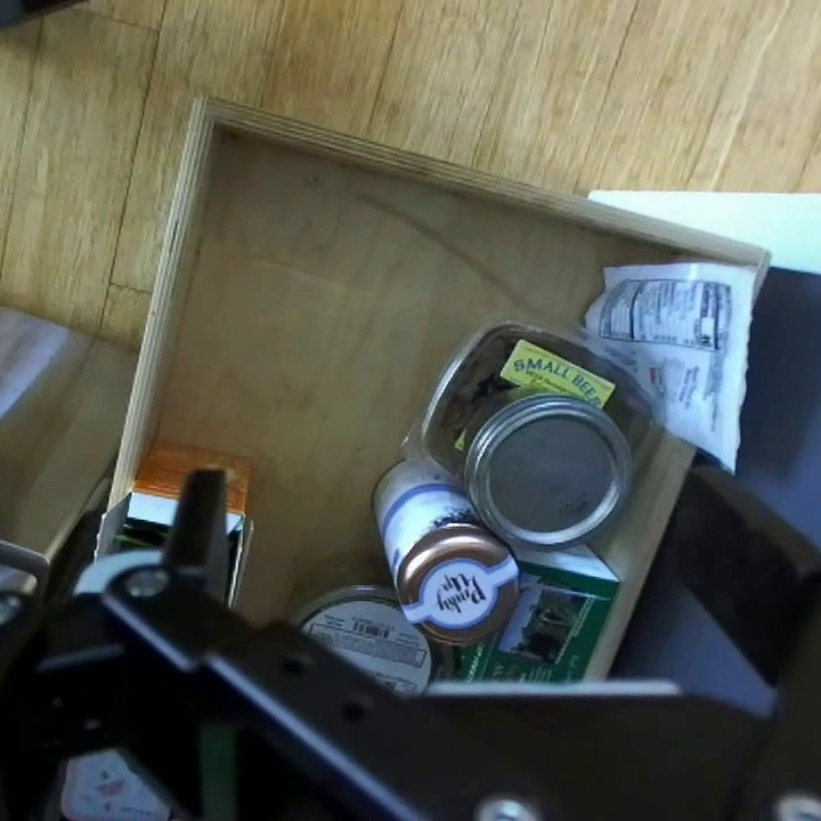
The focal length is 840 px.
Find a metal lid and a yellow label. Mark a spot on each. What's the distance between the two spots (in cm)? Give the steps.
Metal lid: at (545, 471), depth ≈ 45.4 cm
Yellow label: at (541, 372), depth ≈ 50.0 cm
Difference across the image ≈ 5.7 cm
Depth difference = 50.0 - 45.4 = 4.6 cm
Total distance = √(difference across the image² + depth difference²) = √(5.7² + 4.6²) = 7.3 cm
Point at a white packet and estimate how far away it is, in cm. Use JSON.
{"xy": [673, 309], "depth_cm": 47.3}
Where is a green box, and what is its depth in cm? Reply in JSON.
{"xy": [541, 651], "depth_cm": 52.5}
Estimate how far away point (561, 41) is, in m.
1.01
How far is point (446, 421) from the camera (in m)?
0.52
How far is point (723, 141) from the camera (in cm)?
104.4
